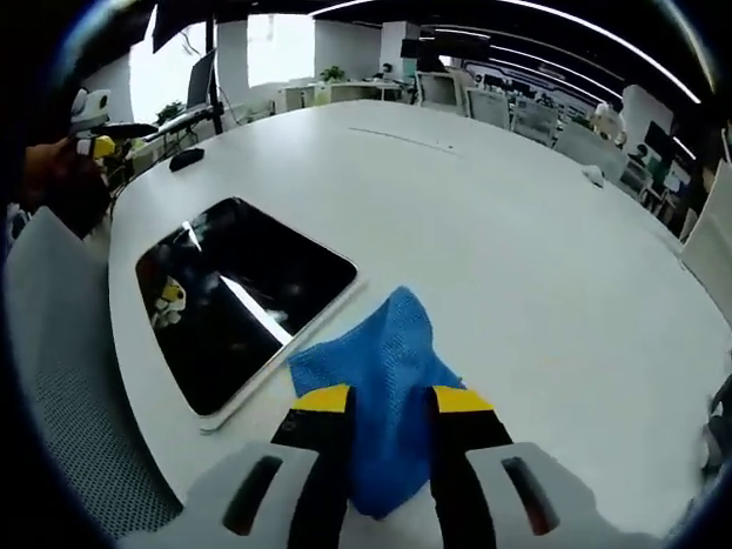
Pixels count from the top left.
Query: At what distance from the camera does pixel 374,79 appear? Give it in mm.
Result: 3349 mm.
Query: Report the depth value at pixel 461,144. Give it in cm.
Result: Somewhere near 49.2 cm.
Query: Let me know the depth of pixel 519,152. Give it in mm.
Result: Depth: 537 mm.
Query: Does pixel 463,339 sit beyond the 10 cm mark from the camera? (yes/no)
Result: Yes.
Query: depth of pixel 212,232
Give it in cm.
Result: Roughly 22.6 cm from the viewpoint.
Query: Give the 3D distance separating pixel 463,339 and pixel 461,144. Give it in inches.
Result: The distance is about 20.2 in.
